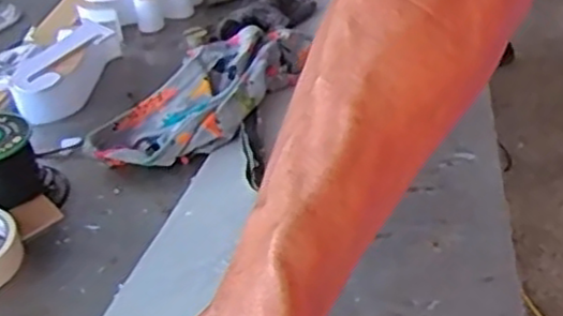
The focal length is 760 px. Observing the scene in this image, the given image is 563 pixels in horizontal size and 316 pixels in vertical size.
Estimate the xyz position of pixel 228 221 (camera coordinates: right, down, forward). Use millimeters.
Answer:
(-41, 50, 605)

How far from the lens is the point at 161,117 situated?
27.72 inches

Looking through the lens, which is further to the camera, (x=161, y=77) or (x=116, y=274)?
(x=161, y=77)

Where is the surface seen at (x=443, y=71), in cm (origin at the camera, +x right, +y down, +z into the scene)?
(6.8, -3.6, 31.4)

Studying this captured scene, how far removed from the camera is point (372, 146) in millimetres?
303

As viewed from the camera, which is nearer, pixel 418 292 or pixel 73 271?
pixel 418 292

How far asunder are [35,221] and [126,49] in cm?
30.7

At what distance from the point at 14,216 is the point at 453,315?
1.148 feet

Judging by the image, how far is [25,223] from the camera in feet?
2.040

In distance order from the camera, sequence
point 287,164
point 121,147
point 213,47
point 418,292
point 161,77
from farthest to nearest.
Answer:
point 161,77 > point 213,47 > point 121,147 > point 418,292 > point 287,164

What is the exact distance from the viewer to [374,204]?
1.012ft

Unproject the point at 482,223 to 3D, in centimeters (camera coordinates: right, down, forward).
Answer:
(15.7, 5.1, 58.2)

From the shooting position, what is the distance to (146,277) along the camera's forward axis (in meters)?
0.561

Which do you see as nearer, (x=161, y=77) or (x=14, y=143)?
(x=14, y=143)

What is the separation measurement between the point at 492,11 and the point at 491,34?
0.010 metres

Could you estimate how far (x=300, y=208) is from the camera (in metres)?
0.293

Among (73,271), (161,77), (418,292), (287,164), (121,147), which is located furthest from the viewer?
(161,77)

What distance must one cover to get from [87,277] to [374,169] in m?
0.336

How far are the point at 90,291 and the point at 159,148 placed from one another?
0.158 meters

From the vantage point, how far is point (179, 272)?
22.10 inches

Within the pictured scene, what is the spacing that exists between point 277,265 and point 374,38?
10.1 cm

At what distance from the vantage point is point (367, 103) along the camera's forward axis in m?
0.304

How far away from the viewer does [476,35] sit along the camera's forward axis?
0.319 meters
